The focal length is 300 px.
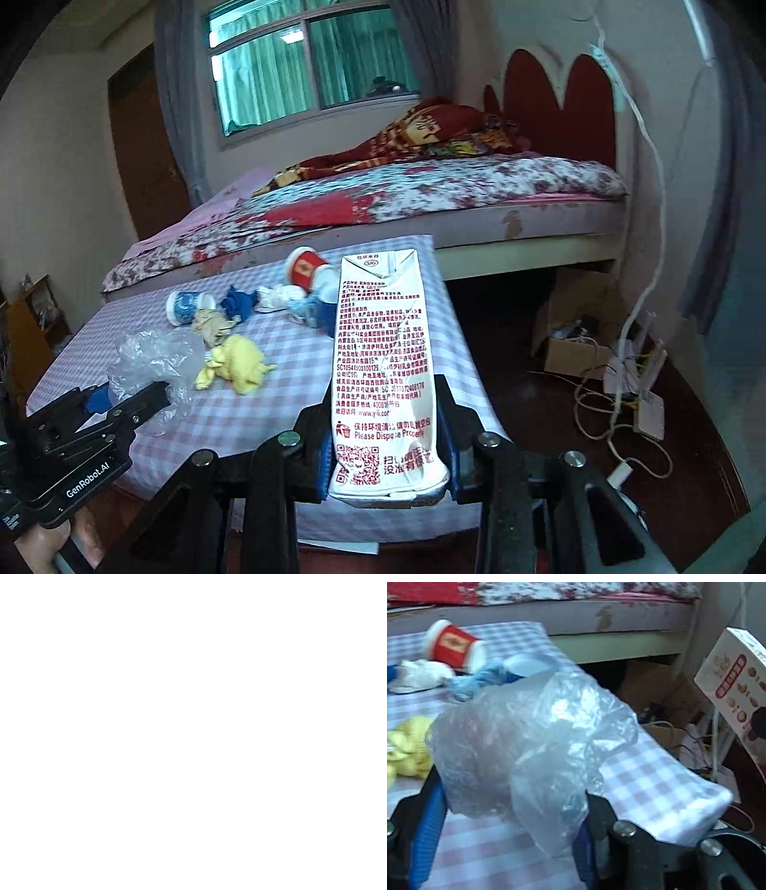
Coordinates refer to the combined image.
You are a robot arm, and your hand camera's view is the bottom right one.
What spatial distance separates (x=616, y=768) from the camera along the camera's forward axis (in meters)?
0.309

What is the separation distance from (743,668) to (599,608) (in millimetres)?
684

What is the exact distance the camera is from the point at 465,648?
0.380 metres

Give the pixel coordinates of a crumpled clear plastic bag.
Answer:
(536, 743)

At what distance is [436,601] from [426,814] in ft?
2.055

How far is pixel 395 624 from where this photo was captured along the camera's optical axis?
527 mm

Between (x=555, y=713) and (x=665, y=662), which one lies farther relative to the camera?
(x=665, y=662)

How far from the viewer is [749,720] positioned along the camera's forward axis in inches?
7.05

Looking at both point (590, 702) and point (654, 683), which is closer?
point (590, 702)

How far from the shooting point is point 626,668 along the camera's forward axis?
1.104m

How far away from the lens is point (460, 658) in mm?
381

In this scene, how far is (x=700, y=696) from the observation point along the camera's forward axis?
115.3 centimetres

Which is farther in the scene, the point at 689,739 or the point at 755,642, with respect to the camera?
the point at 689,739

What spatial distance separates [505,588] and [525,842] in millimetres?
602

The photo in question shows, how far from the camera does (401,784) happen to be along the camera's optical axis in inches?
9.61

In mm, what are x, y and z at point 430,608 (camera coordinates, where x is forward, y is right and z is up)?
(556, -310, 277)

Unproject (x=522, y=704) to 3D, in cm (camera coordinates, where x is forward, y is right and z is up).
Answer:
(9.7, -1.8, 1.0)

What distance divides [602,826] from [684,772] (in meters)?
0.262
